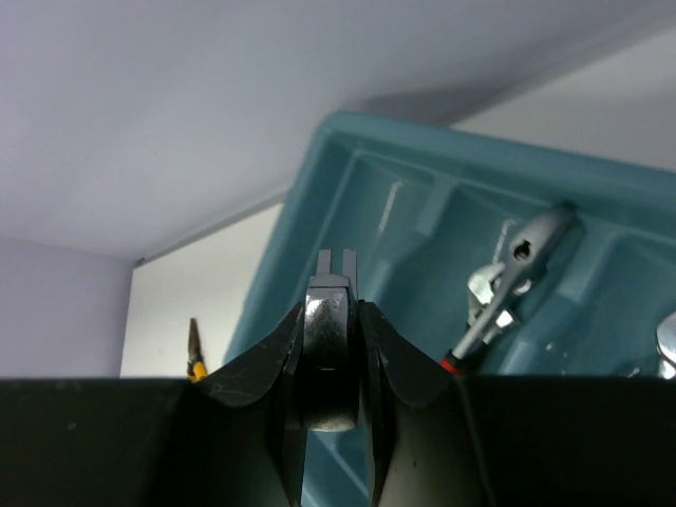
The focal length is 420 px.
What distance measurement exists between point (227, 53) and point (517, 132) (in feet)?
0.831

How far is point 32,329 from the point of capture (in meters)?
0.821

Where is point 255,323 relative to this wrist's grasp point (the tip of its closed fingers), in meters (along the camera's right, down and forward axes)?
(-0.079, 0.051, 0.267)

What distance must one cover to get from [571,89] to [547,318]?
19.8cm

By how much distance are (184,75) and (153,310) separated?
580 millimetres

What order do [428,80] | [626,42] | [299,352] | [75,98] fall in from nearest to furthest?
[299,352], [626,42], [428,80], [75,98]

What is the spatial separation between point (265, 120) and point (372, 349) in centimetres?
38.4

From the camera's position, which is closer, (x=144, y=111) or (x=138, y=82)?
(x=138, y=82)

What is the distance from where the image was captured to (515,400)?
0.107 ft

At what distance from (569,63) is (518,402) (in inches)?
15.15

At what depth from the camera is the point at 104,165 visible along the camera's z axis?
1.751ft

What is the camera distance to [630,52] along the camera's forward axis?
0.304 m

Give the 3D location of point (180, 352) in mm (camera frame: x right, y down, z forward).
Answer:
(-263, 171, 708)

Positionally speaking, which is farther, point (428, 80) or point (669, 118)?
point (428, 80)

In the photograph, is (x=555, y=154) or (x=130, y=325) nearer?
(x=555, y=154)

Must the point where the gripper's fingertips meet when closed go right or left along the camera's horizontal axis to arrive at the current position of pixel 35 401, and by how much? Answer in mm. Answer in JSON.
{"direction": "left", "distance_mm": 24}

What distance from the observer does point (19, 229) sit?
780 mm

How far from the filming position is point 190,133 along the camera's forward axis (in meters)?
0.460

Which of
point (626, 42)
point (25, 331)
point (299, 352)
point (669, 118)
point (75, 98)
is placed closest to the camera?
point (299, 352)

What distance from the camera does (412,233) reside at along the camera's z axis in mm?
334

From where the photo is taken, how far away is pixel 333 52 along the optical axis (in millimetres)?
343

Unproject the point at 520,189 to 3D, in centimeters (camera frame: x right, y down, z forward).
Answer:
(12.1, -4.0, 26.9)

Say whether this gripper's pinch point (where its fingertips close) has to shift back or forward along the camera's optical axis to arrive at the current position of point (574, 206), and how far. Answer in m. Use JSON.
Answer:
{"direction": "forward", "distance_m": 0.095}

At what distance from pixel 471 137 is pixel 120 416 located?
0.913 feet

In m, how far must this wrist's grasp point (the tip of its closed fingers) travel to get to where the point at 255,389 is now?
0.079

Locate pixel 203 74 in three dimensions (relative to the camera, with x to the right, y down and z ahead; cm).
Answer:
(-11.7, -15.9, 37.0)

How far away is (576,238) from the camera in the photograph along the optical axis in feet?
0.813
